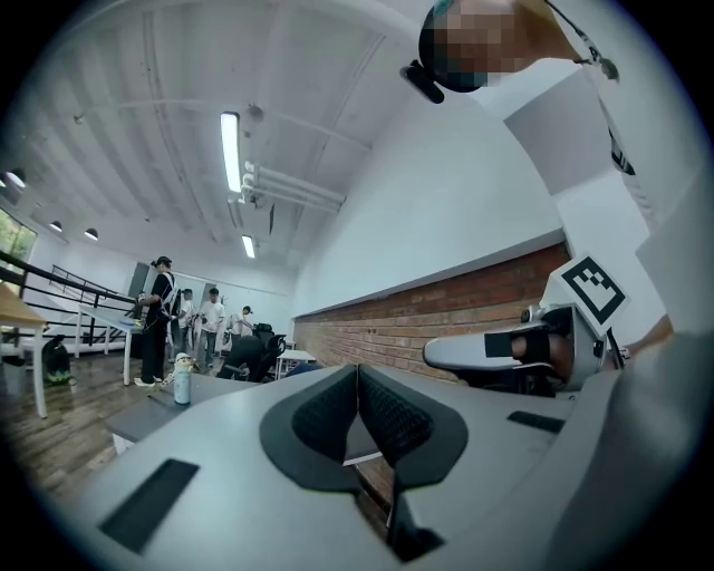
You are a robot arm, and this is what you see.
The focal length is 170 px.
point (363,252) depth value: 135 centimeters.
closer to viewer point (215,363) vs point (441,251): Point (441,251).
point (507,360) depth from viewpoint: 9 centimeters.
